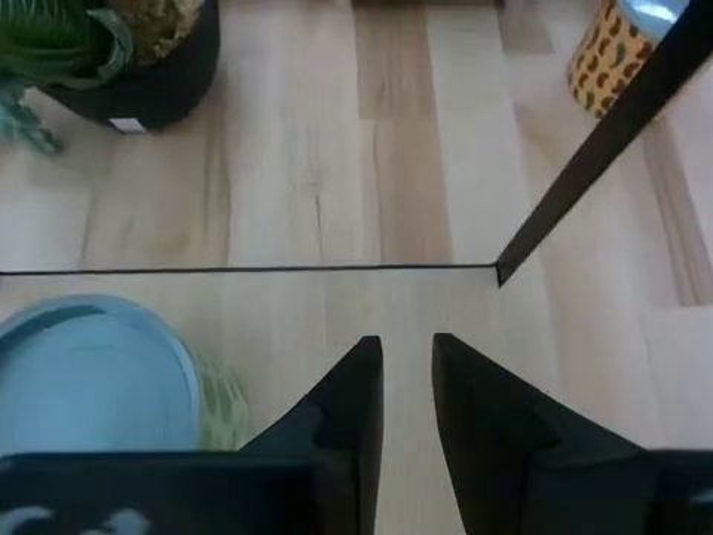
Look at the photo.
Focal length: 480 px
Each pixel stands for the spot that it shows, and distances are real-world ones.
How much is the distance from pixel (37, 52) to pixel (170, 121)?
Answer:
2.9 in
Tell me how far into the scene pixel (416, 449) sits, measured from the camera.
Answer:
6.4 in
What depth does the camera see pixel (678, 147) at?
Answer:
10.2 in
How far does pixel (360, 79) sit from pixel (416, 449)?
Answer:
8.1 in
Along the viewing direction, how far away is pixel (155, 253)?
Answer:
9.4 in
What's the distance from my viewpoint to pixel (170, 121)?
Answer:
10.1 in
